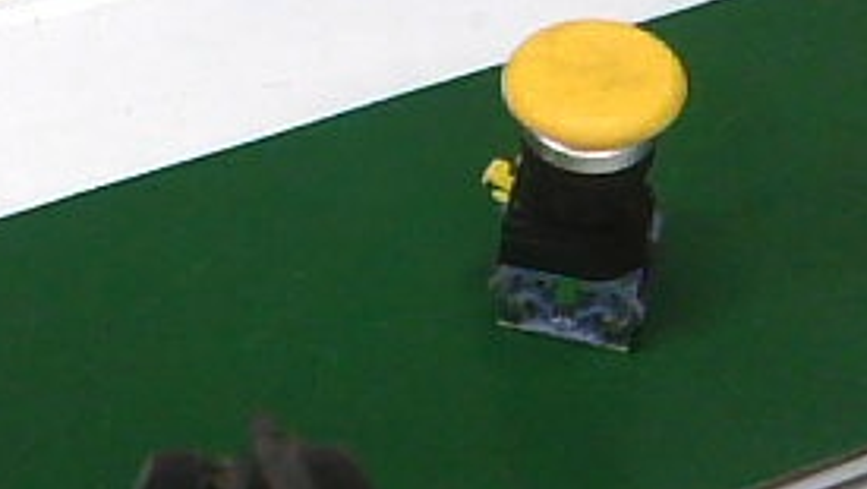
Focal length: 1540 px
the yellow mushroom-head push button near (591, 86) breadth (centimetres)	3
viewer distance to the yellow mushroom-head push button near (591, 86) (centimetres)	32
